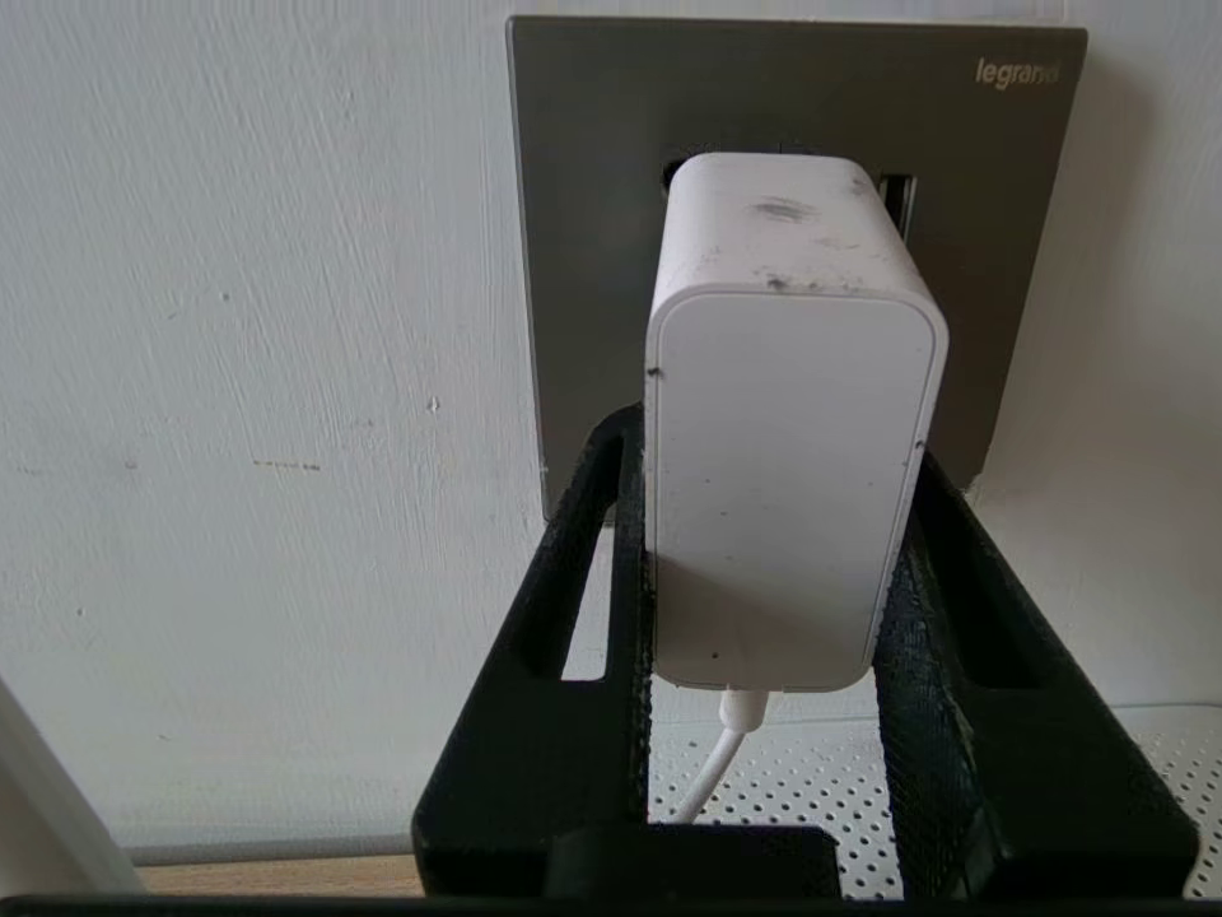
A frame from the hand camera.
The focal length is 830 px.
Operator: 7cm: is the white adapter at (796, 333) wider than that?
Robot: No.
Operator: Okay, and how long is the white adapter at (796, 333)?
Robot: About 0.072m.
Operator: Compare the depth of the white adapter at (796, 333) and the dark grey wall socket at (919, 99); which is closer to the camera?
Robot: The white adapter.
